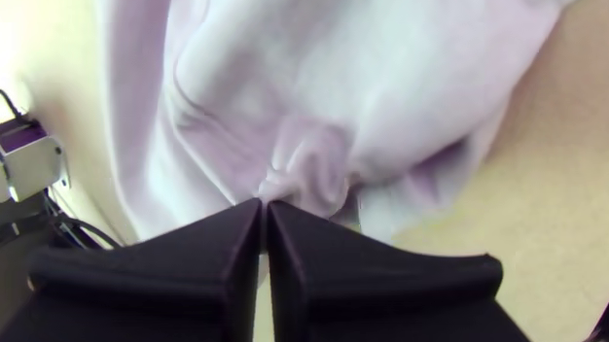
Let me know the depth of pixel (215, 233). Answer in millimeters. 69 mm
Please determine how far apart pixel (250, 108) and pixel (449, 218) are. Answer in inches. 3.9 in
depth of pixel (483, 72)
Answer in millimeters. 99 mm
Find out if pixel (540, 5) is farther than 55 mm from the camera yep
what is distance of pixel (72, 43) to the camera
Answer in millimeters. 190 mm
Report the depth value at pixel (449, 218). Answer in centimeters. 13.6 cm
